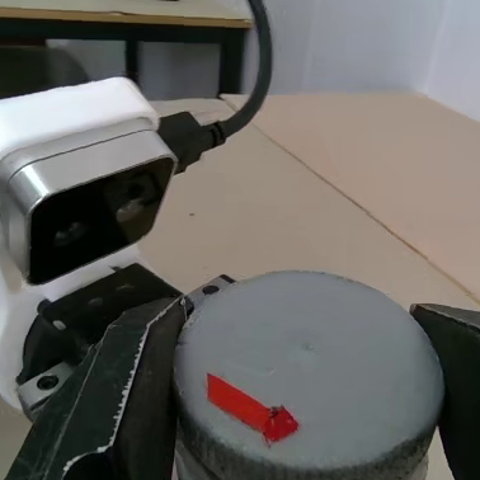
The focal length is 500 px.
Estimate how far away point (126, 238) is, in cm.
14.8
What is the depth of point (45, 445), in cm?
6.1
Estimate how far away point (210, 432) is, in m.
0.076
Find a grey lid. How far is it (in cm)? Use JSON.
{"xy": [318, 344], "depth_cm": 9.0}
